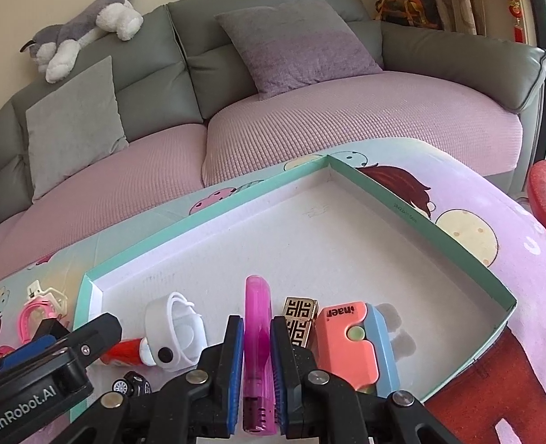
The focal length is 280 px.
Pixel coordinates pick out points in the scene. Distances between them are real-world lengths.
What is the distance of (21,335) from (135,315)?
16.3cm

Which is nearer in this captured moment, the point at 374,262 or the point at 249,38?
the point at 374,262

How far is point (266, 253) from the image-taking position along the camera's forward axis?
9.37 inches

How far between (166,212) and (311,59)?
2.078 ft

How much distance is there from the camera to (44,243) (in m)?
0.417

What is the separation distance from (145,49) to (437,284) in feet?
3.527

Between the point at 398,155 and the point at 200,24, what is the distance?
2.931ft

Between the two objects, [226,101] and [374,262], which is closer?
[374,262]

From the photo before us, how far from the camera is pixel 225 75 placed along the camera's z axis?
80.4cm

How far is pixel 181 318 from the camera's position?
17.4 centimetres

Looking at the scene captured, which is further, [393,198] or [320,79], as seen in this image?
[320,79]

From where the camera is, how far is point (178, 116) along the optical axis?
847 millimetres

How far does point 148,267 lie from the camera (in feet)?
0.856

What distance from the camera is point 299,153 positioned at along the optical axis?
43.4 cm

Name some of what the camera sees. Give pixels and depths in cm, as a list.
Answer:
- red tube (125, 352): 15.7 cm
- teal-rimmed tray (450, 243): 16.5 cm

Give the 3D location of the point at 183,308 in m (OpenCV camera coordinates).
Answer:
(-0.061, 0.058, 0.177)

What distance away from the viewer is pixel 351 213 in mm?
251

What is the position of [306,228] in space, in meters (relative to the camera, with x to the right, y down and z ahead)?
(0.030, 0.006, 0.250)
